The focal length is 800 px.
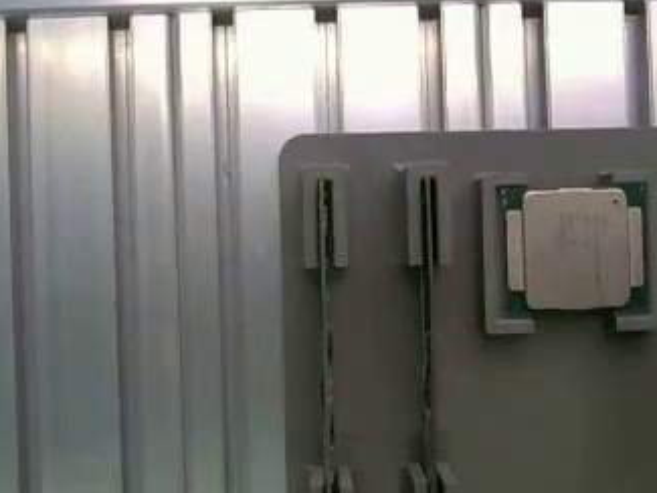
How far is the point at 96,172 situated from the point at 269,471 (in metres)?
0.131

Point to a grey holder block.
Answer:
(560, 437)

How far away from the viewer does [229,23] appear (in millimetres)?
310

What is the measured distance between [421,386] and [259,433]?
6.3cm

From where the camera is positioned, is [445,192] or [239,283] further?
[239,283]

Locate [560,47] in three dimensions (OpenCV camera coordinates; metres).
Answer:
(0.089, -0.077, 0.307)

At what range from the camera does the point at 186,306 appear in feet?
0.992

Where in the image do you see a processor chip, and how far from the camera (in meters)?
(573, 247), 0.285 meters

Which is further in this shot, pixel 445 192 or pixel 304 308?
pixel 304 308

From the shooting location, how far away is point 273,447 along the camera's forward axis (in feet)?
0.984

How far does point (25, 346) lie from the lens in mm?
304

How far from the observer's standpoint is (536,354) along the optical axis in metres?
0.297

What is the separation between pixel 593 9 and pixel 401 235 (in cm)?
11.6

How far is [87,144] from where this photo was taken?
303 mm

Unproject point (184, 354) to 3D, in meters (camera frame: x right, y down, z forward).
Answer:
(-0.055, 0.041, 0.302)

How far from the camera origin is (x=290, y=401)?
0.975ft

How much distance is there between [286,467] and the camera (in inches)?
11.72

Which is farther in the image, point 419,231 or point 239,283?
point 239,283
